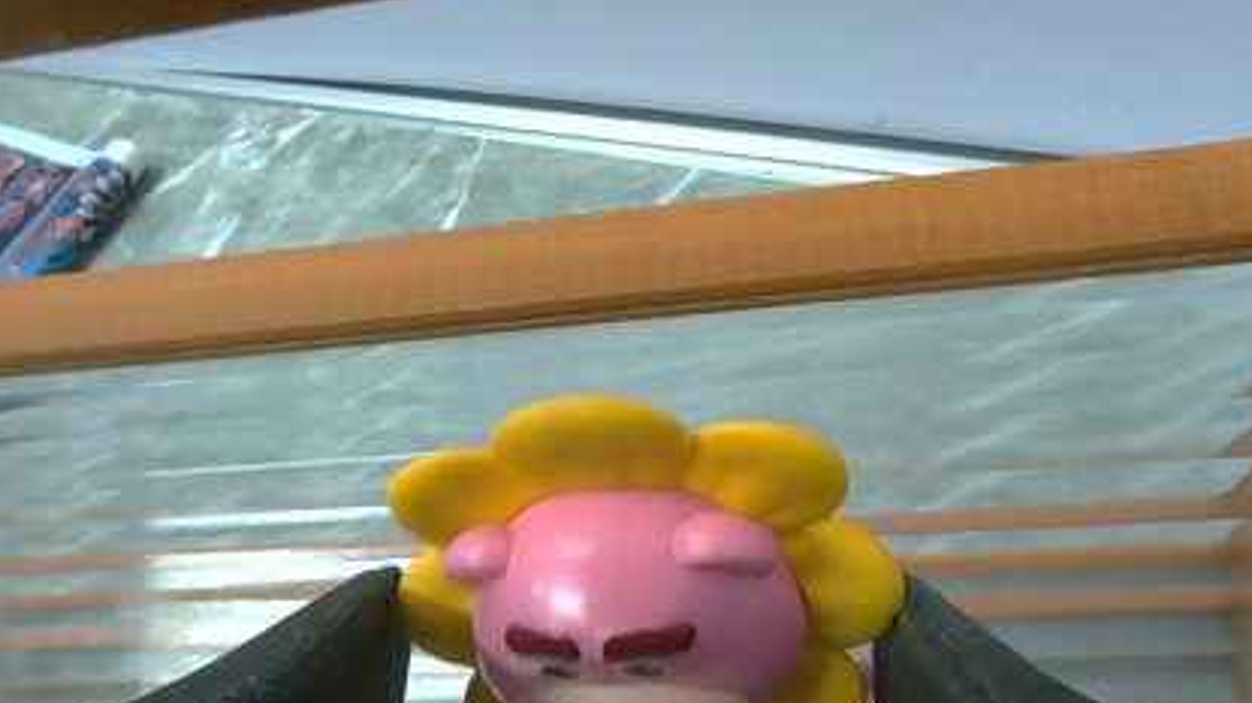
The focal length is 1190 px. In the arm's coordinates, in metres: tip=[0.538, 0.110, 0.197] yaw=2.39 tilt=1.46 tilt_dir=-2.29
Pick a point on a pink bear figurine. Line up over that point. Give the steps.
Pink bear figurine: pixel (647, 644)
Spot straight below the gripper: (632, 600)
Offset right in the image: about 0.009 m
Offset up in the image: about -0.018 m
Image right, in the arm's axes = (cos(yaw), sin(yaw)) = (cos(2.39), sin(2.39)) = (-0.731, 0.683)
Image up, in the arm's axes = (-sin(yaw), cos(yaw)) = (-0.683, -0.731)
Move = offset right * image right + offset up * image up = 0.009 * (-0.731, 0.683) + (-0.018) * (-0.683, -0.731) = (0.006, 0.019) m
Goal = tip + move = (0.538, 0.110) + (0.006, 0.019) = (0.544, 0.129) m
Distance to move = sqrt(0.006^2 + 0.019^2) = 0.01992 m
Lined up before the move (within 0.02 m)? 0.01992 < 0.02, so yes
